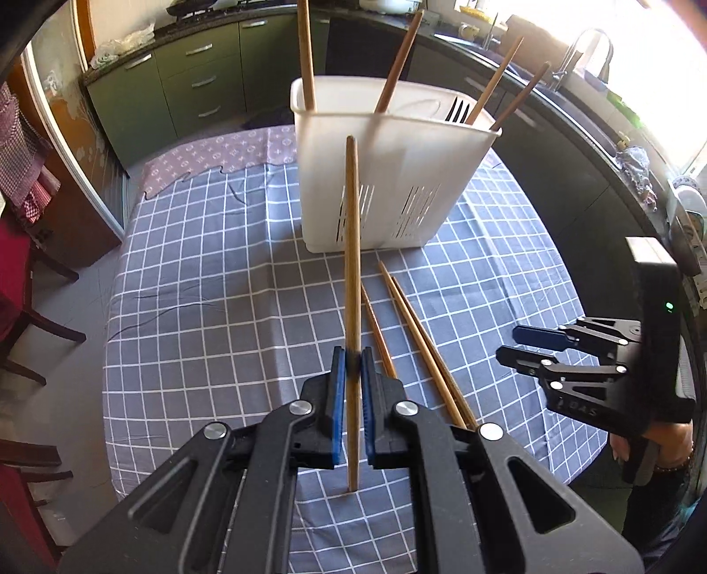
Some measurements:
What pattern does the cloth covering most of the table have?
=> It has a grid of white lines on a grey-blue background.
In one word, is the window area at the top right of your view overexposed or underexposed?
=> Overexposed
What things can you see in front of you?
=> I can see a table with a checked cloth, a white slotted container, several wooden sticks, a dark fork, another gripper held by a hand, red chairs, and green kitchen cabinets with a sink.
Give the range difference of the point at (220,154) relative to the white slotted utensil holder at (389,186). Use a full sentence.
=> The point at (220,154) is farther from the camera than the white slotted utensil holder at (389,186) by 13.4 cm.
